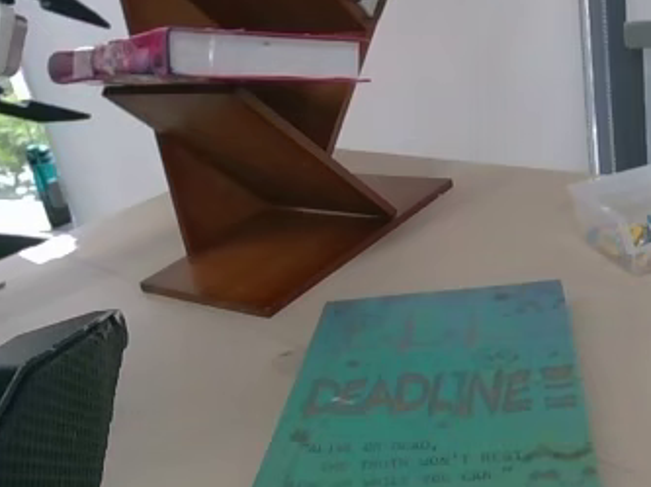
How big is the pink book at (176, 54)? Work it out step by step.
Actual span ~ 23.3 cm
Edges: (51, 56), (360, 53)
Span in pixels = sqrt((360 - 51)**2 + (56 - 53)**2) = 309 px
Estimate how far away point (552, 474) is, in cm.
31.7
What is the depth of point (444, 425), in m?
0.37
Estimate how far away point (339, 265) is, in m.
0.62
